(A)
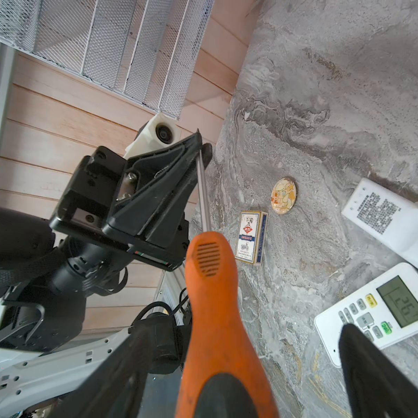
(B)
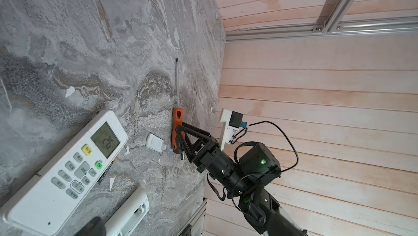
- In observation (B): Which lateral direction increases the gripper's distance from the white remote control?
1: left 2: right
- 2: right
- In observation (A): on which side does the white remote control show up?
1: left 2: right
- 2: right
